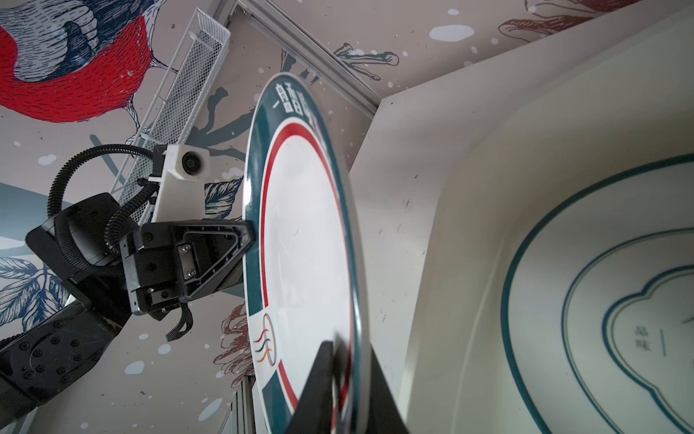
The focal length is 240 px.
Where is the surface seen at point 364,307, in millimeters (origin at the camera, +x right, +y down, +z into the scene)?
(5, 22, 60)

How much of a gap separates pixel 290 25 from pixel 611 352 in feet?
2.035

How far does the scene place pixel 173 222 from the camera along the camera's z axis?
21.4 centimetres

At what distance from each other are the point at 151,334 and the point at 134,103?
0.441 metres

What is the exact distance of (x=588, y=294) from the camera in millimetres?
154

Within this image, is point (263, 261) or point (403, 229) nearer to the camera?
point (263, 261)

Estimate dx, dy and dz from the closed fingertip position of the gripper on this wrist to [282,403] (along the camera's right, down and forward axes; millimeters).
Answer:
(-36, 51, 45)

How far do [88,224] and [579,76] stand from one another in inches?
15.87

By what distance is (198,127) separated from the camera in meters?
0.492

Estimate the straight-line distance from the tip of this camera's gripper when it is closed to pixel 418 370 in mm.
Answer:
89

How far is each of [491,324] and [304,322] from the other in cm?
15.1

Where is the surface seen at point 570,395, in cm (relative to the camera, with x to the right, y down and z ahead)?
(13.2, 10.1, 14.3)

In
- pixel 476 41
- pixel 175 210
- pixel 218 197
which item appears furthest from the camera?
pixel 218 197

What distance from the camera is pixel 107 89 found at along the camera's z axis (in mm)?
429

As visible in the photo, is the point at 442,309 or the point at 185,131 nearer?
the point at 442,309

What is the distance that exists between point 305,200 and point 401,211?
10.21 inches

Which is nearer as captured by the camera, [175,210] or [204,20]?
[175,210]

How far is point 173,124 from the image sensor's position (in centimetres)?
43.9

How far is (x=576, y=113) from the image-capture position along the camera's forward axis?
15.6 cm

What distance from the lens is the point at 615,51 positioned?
130 millimetres

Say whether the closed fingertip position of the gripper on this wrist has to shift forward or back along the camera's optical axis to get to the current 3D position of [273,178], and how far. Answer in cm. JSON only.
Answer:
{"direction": "forward", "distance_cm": 6.5}

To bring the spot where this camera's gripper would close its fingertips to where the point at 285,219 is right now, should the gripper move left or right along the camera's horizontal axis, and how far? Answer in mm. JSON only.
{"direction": "left", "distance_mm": 38}

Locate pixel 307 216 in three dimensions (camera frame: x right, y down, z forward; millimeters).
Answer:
(-20, 2, 128)

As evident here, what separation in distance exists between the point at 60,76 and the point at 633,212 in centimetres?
72.7

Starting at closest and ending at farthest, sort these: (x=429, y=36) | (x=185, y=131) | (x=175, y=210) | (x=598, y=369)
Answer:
(x=598, y=369) → (x=175, y=210) → (x=429, y=36) → (x=185, y=131)

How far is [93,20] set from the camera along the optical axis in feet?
1.332

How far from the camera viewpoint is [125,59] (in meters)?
0.430
